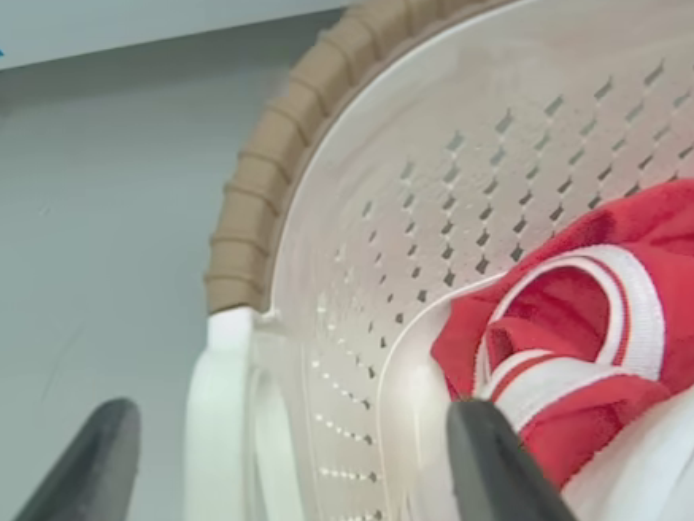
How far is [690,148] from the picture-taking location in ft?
0.723

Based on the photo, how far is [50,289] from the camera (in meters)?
0.272

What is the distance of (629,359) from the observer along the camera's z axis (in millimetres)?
195

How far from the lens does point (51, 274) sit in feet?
0.895

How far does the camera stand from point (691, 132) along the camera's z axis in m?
0.214

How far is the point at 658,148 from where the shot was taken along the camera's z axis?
21.6 centimetres

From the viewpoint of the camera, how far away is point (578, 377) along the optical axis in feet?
0.620
